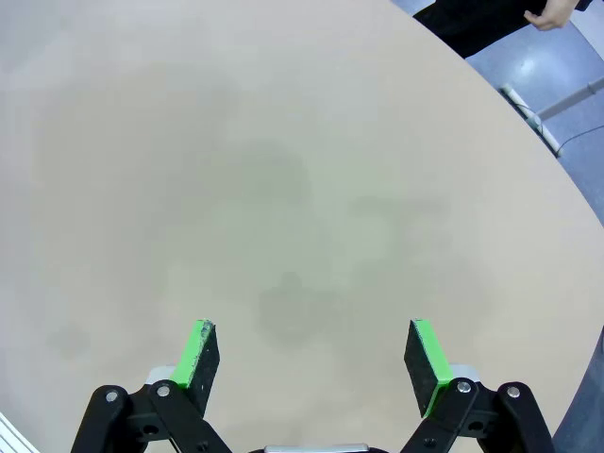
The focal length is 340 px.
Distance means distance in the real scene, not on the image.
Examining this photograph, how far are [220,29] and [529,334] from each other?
1.410 ft

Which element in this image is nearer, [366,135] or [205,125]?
[205,125]

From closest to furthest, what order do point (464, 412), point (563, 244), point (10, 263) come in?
point (464, 412) < point (10, 263) < point (563, 244)

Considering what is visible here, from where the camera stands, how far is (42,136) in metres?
0.232

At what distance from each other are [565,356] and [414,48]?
1.274 ft

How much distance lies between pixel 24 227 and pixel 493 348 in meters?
0.440

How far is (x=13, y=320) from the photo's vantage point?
0.691 feet

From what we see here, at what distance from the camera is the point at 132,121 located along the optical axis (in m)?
0.248

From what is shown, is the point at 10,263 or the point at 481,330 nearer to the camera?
the point at 10,263

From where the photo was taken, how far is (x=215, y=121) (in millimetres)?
260

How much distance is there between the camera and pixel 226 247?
0.823ft

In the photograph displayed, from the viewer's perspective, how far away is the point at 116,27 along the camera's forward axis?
254mm

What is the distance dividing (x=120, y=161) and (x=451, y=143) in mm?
293

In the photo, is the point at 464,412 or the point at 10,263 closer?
the point at 464,412

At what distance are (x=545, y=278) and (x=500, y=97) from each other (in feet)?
0.676

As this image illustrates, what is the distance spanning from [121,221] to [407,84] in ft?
0.919

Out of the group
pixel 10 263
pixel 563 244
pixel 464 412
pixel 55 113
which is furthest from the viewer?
pixel 563 244

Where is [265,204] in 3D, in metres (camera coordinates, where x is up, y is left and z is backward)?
(0.022, 0.029, -0.259)

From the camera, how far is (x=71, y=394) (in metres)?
0.214

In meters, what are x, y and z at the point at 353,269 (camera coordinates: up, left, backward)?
(-0.029, -0.039, -0.265)

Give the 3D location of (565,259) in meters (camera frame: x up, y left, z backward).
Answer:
(-0.031, -0.303, -0.311)

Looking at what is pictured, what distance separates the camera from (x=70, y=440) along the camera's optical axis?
20.6cm

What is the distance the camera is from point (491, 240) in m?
0.292
